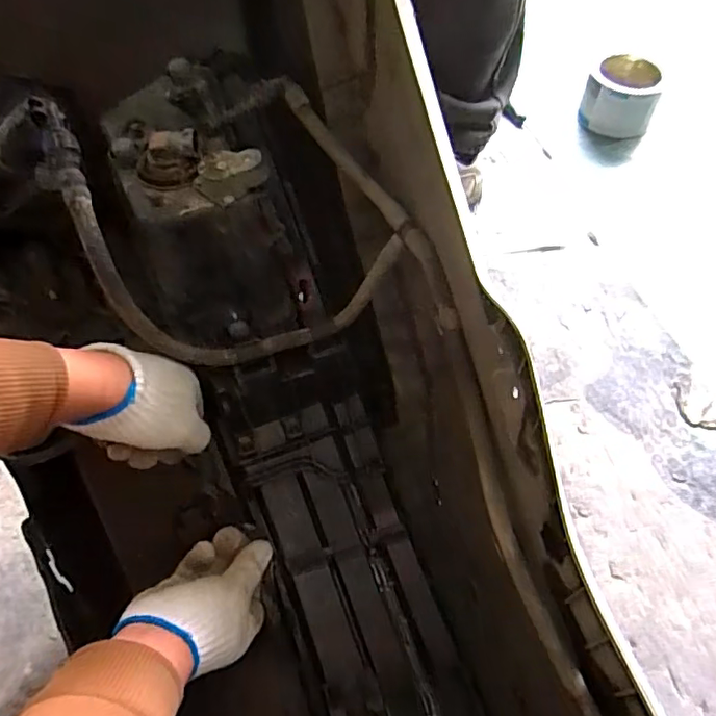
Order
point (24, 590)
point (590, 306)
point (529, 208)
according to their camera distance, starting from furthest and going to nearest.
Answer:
point (529, 208) > point (590, 306) > point (24, 590)

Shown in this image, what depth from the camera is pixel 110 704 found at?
0.344 m

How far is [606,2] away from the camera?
56.55 inches

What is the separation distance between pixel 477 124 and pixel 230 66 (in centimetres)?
38.2

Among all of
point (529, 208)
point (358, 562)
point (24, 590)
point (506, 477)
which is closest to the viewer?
point (506, 477)

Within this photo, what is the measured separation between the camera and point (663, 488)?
0.661 meters

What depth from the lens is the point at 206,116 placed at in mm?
476

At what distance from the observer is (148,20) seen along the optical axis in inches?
22.31

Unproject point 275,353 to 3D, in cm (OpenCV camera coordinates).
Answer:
(-7.2, -0.4, 50.3)

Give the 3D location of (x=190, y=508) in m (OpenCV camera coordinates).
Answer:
(-0.169, 0.152, 0.582)

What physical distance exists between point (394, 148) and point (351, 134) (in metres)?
0.063

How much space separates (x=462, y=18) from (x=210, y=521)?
0.664 metres

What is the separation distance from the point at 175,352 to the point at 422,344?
0.228 m

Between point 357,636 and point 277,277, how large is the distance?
336 mm

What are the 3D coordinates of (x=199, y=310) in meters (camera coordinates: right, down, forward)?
(-0.136, -0.040, 0.499)

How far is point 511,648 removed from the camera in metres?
0.524

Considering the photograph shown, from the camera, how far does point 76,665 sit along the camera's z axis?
37.1 cm

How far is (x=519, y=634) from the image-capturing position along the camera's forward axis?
52.4 cm

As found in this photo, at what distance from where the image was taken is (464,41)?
29.64 inches

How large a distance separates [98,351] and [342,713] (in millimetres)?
368

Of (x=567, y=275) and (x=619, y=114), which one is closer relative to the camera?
(x=567, y=275)

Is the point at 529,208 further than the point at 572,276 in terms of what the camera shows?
Yes

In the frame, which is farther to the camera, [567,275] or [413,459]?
[567,275]
